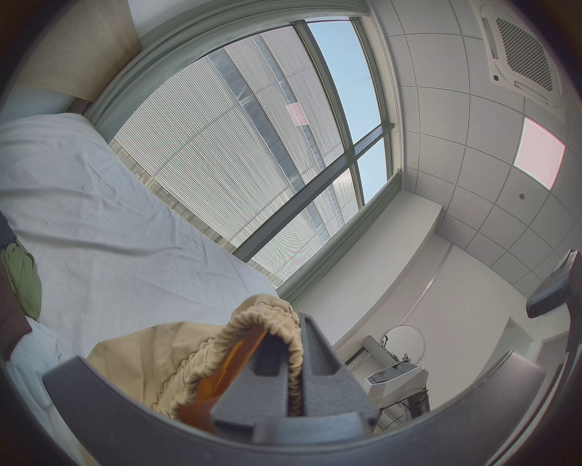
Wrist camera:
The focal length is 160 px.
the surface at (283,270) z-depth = 192.5 cm
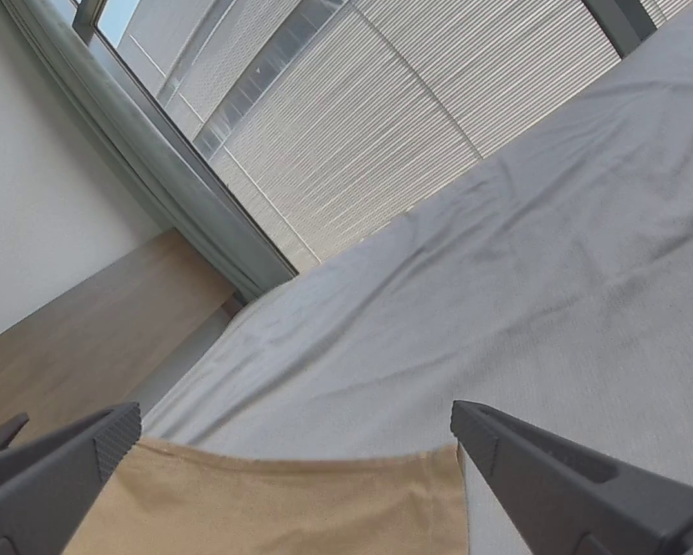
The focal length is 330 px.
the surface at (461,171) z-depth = 98.1 cm
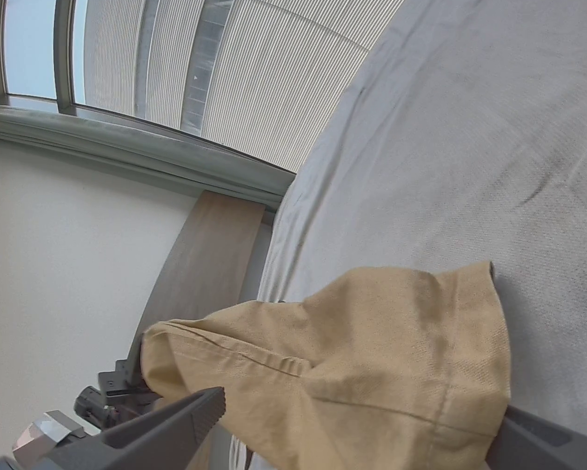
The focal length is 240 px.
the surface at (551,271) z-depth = 8.0 cm
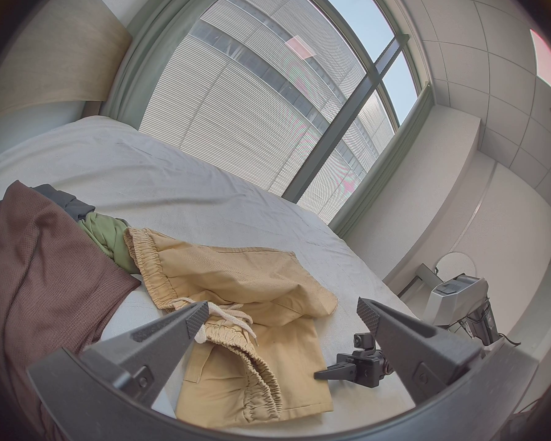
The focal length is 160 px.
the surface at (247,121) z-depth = 106.1 cm
